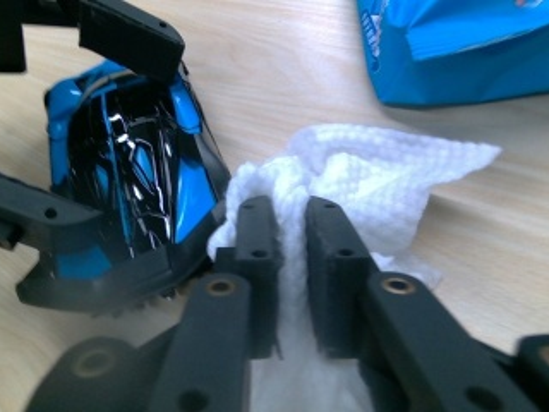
I need to know which of pixel (153,91) and pixel (311,222) is farther from the camera. Tell me briefly. Of pixel (153,91) and pixel (311,222), the camera is farther from pixel (153,91).
is the white wipe near (371,175) further away than 20 centimetres from cam
Return a boolean. false
What is the true 3D distance from the white wipe near (371,175) to pixel (48,194) (cm)? Tell me briefly. The distance from the white wipe near (371,175) to pixel (48,194) is 8.5 centimetres.
